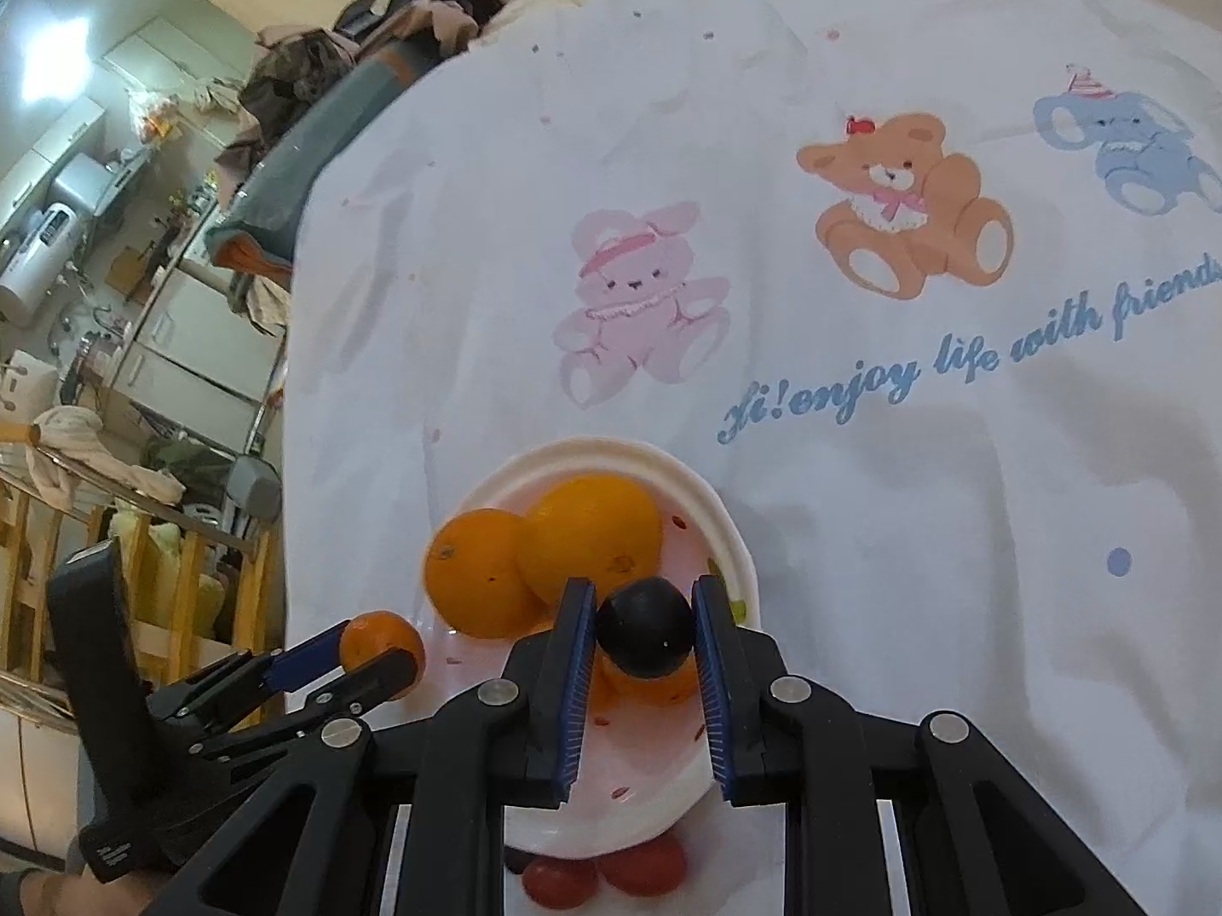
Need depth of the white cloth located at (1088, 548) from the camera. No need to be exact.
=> The depth of the white cloth located at (1088, 548) is 13 cm.
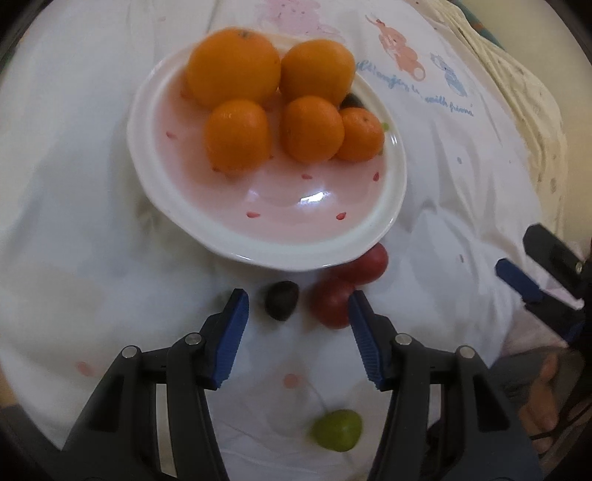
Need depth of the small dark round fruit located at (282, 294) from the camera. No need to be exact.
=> The depth of the small dark round fruit located at (282, 294) is 12 cm.
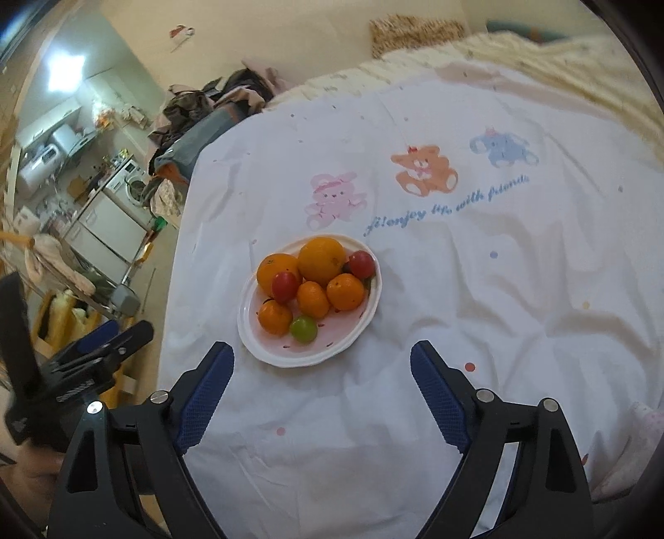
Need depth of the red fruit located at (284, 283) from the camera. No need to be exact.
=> The depth of the red fruit located at (284, 283) is 30 cm.
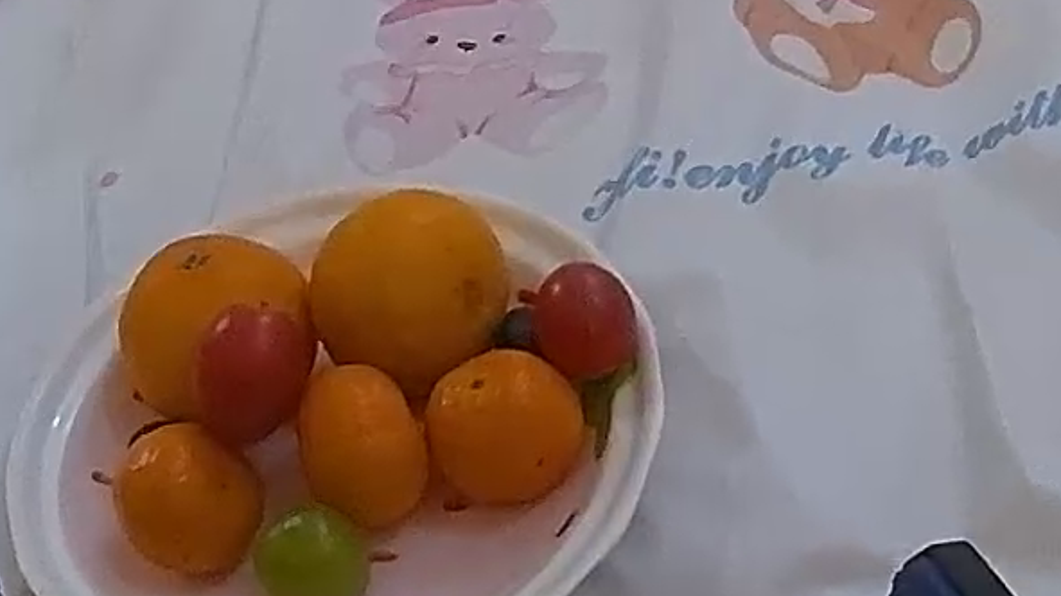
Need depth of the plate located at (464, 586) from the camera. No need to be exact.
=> The depth of the plate located at (464, 586) is 29 cm.
